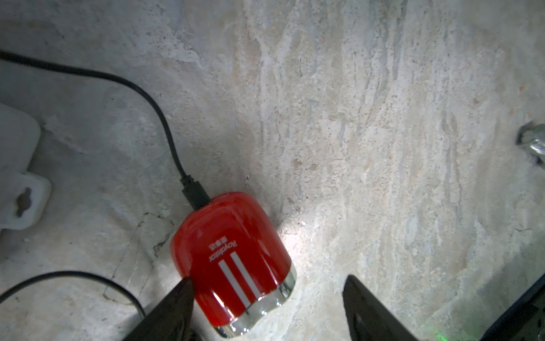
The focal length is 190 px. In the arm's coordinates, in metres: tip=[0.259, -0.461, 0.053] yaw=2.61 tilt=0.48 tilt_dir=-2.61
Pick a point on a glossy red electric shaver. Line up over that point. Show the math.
Glossy red electric shaver: pixel (232, 259)
Where the gripper would land: (268, 279)
Gap right in the image: about -0.018 m
Gap up in the image: about 0.010 m
Image right, in the arm's axes = (cos(yaw), sin(yaw)) = (cos(2.61), sin(2.61)) = (-0.862, 0.507)
Image up, in the arm's axes = (-sin(yaw), cos(yaw)) = (-0.507, -0.862)
Move = gap right * image right + gap up * image up = -0.018 * (-0.862, 0.507) + 0.010 * (-0.507, -0.862) = (0.010, -0.018) m
Target = tip + move = (0.259, -0.461) + (0.010, -0.018) = (0.269, -0.479) m
Distance to move = sqrt(0.010^2 + (-0.018)^2) = 0.021 m
Lined up already (within 0.02 m)? 0.021 >= 0.02, so no
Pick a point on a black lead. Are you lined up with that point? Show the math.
Black lead: pixel (165, 124)
Where the gripper would land: (268, 279)
Gap right in the image: about -0.055 m
Gap up in the image: about 0.078 m
Image right, in the arm's axes = (cos(yaw), sin(yaw)) = (cos(2.61), sin(2.61)) = (-0.862, 0.507)
Image up, in the arm's axes = (-sin(yaw), cos(yaw)) = (-0.507, -0.862)
Move = gap right * image right + gap up * image up = -0.055 * (-0.862, 0.507) + 0.078 * (-0.507, -0.862) = (0.008, -0.095) m
Target = tip + move = (0.259, -0.461) + (0.008, -0.095) = (0.267, -0.556) m
Distance to move = sqrt(0.008^2 + (-0.095)^2) = 0.095 m
Lined up (within 0.02 m)? 0.095 >= 0.02, so no
